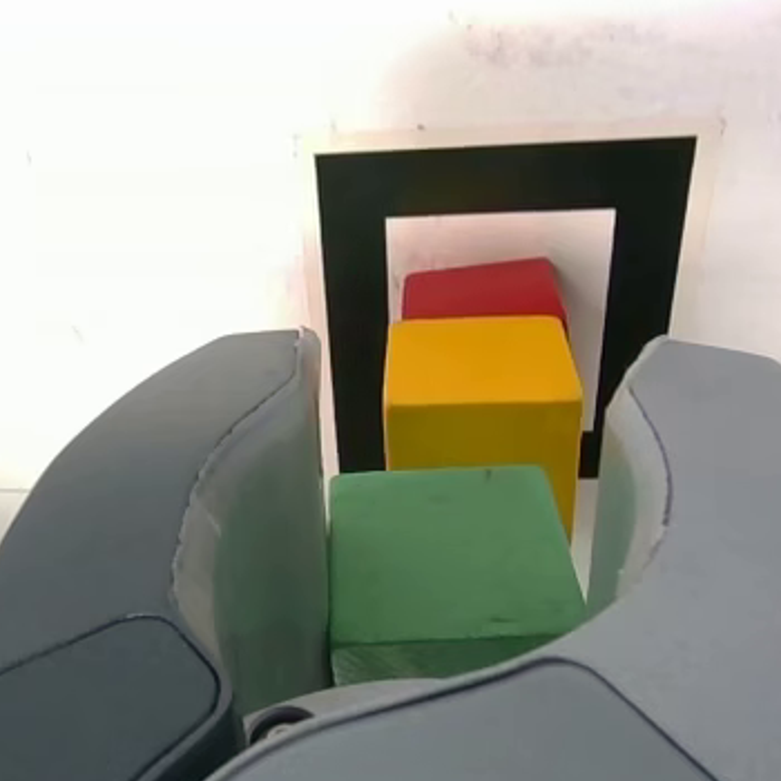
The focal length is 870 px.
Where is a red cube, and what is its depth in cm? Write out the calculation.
Pixel: (483, 288)
Edges: (402, 288), (561, 292)
Size in the image = √((561 − 402)² + (292 − 288)²) = 159 px
Actual size ≈ 4.2 cm
Distance = focal length × actual size ÷ size in the image = 870 × 4.2 ÷ 159 = 23.0 cm
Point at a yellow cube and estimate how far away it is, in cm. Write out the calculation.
Pixel: (483, 391)
Edges: (384, 425), (581, 425)
Size in the image = 581 − 384 = 197 px
Actual size ≈ 4.0 cm
Distance = focal length × actual size ÷ size in the image = 870 × 4.0 ÷ 197 = 17.7 cm
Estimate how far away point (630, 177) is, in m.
0.226
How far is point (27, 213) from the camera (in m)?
0.248
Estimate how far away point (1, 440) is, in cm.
29.2
